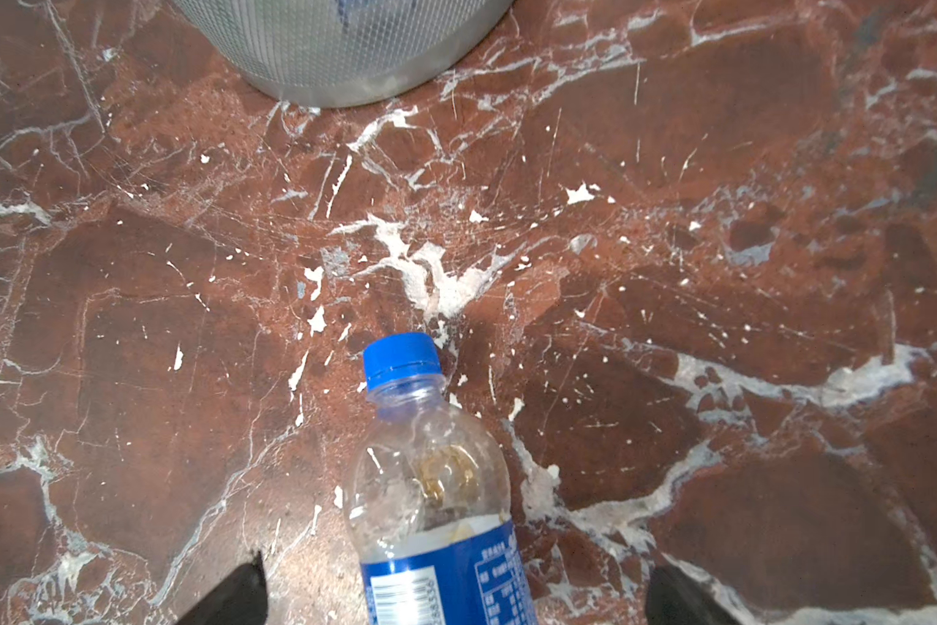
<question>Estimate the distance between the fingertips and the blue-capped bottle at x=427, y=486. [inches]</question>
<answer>I'd put it at 1.7 inches.</answer>
